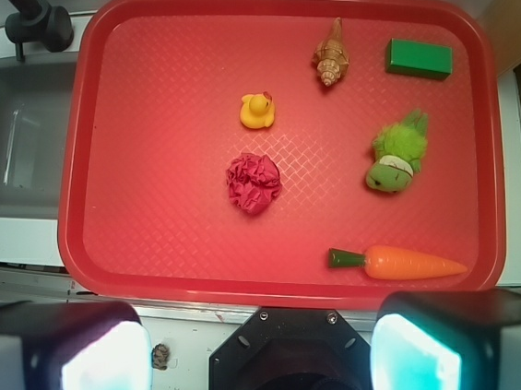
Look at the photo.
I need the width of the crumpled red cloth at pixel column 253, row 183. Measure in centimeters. Maybe 5.0cm.
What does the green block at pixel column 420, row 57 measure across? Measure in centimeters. I'd estimate 3.4cm.
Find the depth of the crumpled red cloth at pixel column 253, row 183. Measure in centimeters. Roughly 25.5cm.
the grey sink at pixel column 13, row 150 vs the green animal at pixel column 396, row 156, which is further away It would be the grey sink.
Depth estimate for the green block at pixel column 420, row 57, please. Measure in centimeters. The depth is 27.8cm.
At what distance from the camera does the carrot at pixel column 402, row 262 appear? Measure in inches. The carrot at pixel column 402, row 262 sits about 10.1in away.
